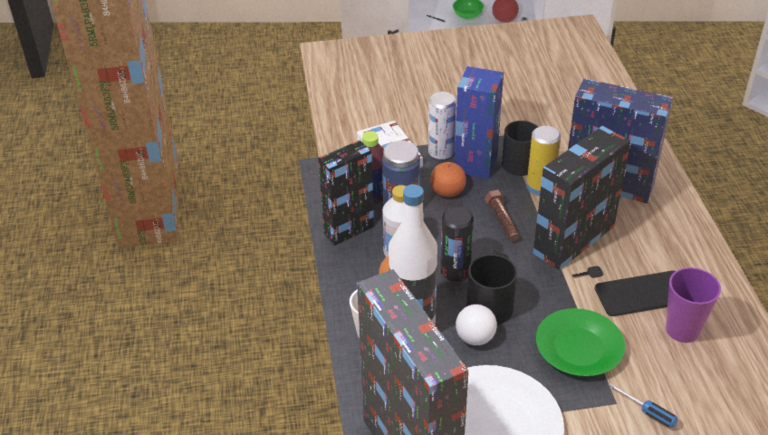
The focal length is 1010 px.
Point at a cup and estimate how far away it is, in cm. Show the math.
Position in the image: (685, 312)
Opposite edges: (690, 342), (696, 268)
Span in pixels = √((696 − 690)² + (342 − 268)²) = 74 px
Real span ≈ 12.1 cm
Distance from the camera = focal length × real span ÷ span in pixels = 1010 × 12.1 ÷ 74 = 165.1 cm
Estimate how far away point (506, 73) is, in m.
2.230
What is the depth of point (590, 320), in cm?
167.8
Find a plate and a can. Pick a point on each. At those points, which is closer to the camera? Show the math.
Plate: pixel (580, 342), depth ≈ 165.5 cm
Can: pixel (442, 125), depth ≈ 195.0 cm
Comparison: 165.5 < 195.0
Answer: plate
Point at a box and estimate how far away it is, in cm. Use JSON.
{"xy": [407, 364], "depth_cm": 126.3}
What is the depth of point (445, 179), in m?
1.887
